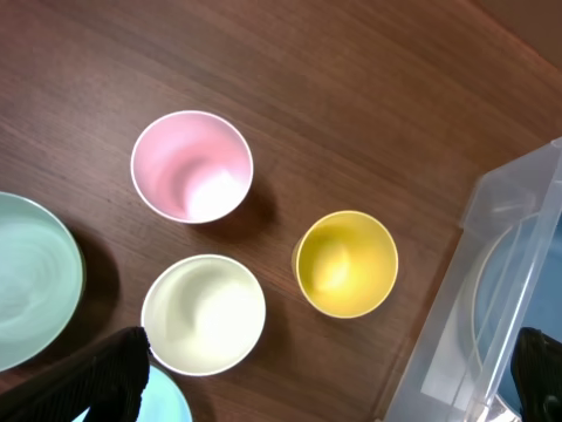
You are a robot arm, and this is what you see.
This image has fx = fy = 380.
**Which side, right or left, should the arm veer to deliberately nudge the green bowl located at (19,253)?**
left

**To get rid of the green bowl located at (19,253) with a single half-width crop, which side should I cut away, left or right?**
left

